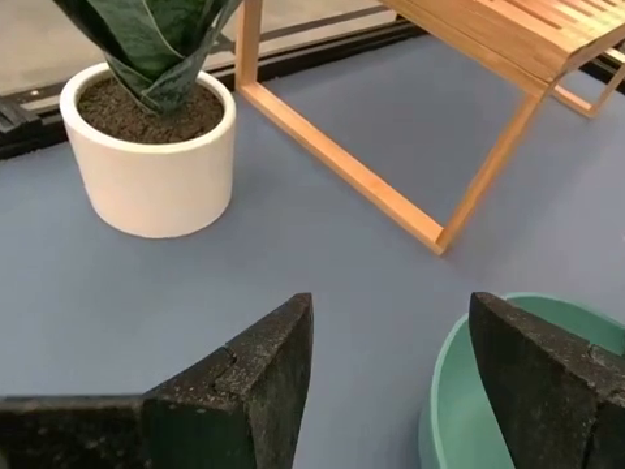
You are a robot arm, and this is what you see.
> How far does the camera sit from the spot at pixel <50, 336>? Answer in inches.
9.3
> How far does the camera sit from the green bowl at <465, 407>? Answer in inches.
9.3
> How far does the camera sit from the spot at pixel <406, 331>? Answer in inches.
10.7
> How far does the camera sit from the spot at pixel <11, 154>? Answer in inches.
12.1
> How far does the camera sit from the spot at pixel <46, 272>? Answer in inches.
10.2
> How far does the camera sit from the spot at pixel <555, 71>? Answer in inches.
8.0
